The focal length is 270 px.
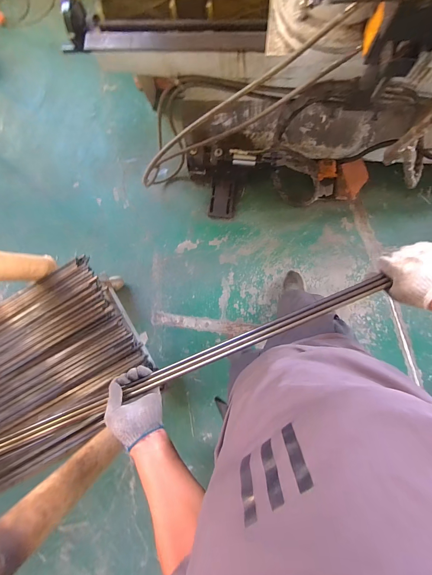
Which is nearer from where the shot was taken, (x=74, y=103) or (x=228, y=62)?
(x=228, y=62)

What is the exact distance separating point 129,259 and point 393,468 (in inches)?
58.63

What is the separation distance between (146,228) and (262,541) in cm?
145.9

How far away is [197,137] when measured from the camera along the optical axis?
4.274 ft

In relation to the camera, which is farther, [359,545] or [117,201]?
[117,201]

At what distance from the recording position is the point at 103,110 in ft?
5.014

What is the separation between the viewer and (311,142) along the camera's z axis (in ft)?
4.241

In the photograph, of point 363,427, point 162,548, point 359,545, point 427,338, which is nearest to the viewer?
point 359,545

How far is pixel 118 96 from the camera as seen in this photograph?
1.534 metres

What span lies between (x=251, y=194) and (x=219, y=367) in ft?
3.112

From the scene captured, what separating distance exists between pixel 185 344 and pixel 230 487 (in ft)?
4.041

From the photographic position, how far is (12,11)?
1.578 m

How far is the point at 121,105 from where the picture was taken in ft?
5.015

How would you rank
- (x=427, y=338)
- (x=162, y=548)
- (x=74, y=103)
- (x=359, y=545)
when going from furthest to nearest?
(x=74, y=103) > (x=427, y=338) > (x=162, y=548) > (x=359, y=545)

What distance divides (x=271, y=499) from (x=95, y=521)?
177.4 centimetres

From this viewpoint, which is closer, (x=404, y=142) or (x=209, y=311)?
(x=404, y=142)

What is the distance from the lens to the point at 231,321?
146.5cm

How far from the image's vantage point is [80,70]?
158.1cm

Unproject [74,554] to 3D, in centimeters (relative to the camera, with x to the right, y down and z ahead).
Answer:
(-74.4, 140.8, 143.7)

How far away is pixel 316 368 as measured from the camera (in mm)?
404

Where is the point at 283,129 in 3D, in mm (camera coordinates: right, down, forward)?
(305, -714, 1234)

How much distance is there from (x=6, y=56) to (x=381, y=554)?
8.226 ft

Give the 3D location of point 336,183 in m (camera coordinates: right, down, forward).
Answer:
(0.622, -0.535, 1.408)
